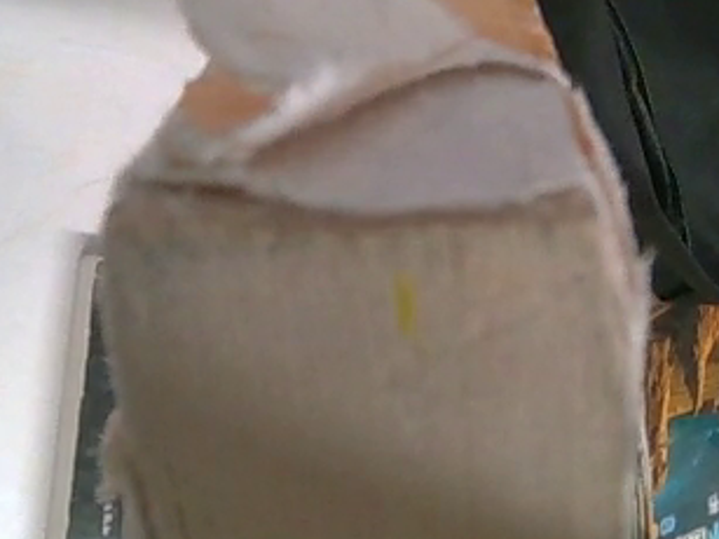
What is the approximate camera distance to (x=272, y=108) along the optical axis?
50 millimetres

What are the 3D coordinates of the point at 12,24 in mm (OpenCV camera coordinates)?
(-111, -79, 297)

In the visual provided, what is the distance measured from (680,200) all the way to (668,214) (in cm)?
4.0

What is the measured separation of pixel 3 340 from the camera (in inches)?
11.81

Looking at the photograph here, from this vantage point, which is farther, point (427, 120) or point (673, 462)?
point (673, 462)

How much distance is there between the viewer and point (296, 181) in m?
0.04

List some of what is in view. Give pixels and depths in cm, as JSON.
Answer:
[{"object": "cardboard box", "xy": [382, 329], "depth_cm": 4.4}]

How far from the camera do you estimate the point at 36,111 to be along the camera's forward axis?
30.3cm

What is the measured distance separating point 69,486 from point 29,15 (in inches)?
6.03

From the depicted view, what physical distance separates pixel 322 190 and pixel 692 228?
0.37 meters

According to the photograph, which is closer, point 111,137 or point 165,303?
point 165,303

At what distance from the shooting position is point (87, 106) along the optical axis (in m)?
0.31

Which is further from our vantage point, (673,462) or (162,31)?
(673,462)

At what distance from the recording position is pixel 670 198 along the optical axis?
34.6cm

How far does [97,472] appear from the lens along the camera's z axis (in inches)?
12.20

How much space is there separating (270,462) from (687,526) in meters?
0.53

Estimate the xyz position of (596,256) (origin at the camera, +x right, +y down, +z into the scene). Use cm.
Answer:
(1.1, -0.1, 4.3)

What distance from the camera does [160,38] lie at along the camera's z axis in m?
0.33
